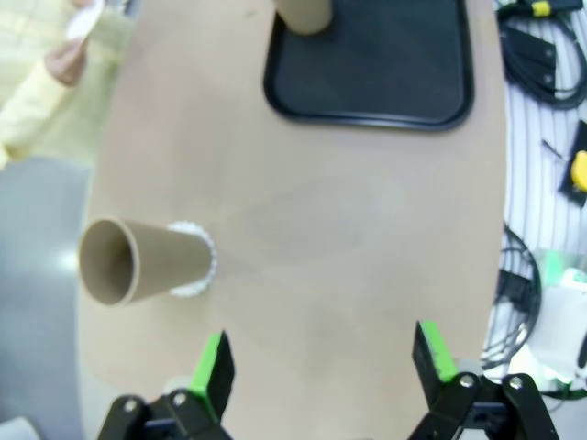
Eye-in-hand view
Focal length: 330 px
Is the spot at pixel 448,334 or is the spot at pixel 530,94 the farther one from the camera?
I think the spot at pixel 530,94.
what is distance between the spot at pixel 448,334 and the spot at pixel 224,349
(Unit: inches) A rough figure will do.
About 12 in, straight-line.
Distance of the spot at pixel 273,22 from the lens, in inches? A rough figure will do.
16 in, roughly.
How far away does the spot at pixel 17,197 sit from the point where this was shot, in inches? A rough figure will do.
It's about 67 in away.
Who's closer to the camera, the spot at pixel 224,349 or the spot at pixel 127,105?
The spot at pixel 224,349, by the look of it.
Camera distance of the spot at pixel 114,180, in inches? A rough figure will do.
The spot at pixel 114,180 sits about 19 in away.
